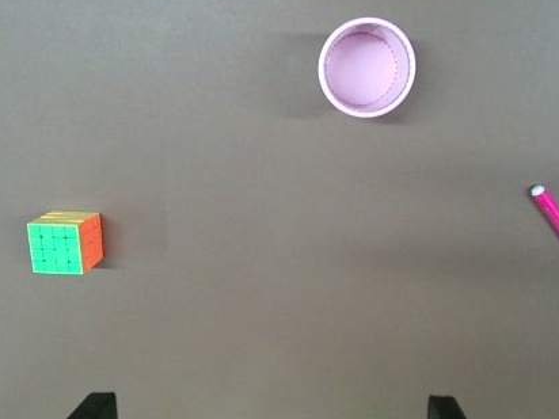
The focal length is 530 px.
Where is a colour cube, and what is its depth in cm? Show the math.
Location: (64, 236)
Edge pixels: (65, 212), (65, 273)
Apparent size = 273 − 212 = 61 px
Physical size ≈ 7.3 cm
Depth = focal length × physical size / apparent size = 530 × 7.3 / 61 = 63.4 cm
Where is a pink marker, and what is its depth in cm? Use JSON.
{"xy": [540, 195], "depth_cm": 60.3}
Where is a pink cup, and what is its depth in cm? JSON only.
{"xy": [365, 60], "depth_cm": 57.5}
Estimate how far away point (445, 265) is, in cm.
64.0
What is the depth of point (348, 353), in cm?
67.9
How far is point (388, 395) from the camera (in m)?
0.693
